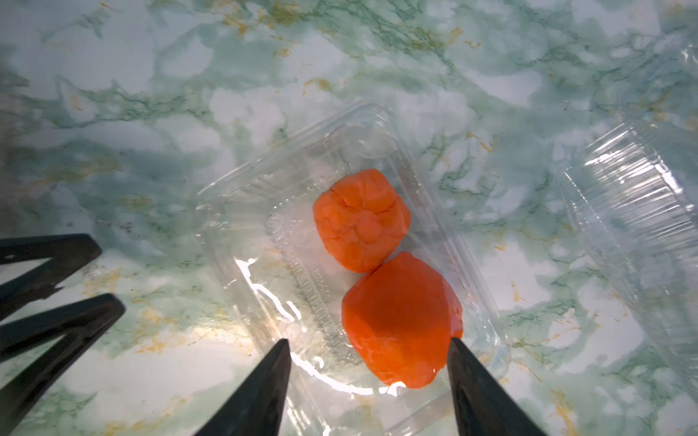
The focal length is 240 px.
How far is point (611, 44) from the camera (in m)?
0.227
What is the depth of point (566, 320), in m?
0.221
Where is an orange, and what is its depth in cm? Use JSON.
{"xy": [401, 306], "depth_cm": 13.9}
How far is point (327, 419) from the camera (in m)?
0.200
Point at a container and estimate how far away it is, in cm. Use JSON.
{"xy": [284, 282], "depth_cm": 19.9}
